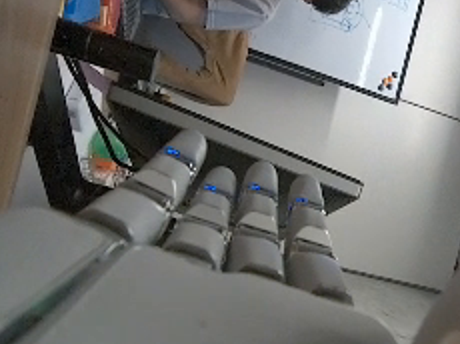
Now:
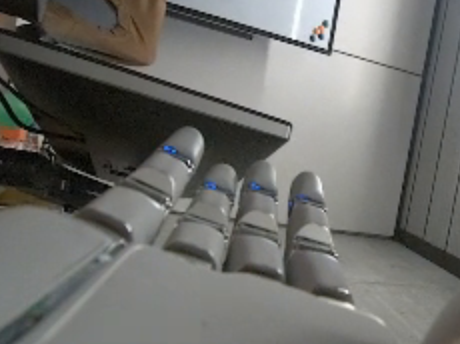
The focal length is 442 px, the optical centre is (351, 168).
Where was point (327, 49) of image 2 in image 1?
[394, 98]
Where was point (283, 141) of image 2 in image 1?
[351, 198]
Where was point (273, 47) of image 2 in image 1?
[342, 94]
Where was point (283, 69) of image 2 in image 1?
[349, 116]
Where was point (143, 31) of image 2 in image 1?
[225, 73]
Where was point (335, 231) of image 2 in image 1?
[388, 279]
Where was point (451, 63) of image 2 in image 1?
out of view
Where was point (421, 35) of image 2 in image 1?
out of view
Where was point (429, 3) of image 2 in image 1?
out of view
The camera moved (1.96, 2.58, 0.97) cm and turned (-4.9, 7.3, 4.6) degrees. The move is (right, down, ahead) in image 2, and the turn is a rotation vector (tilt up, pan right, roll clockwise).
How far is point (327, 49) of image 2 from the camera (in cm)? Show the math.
Same point in image 1: (394, 98)
Lens distortion: small, but non-square pixels can throw off triangulation
Depth: about 199.4 cm
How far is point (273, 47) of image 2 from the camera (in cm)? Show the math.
Same point in image 1: (342, 94)
Lens distortion: small, but non-square pixels can throw off triangulation
Depth: about 212.6 cm
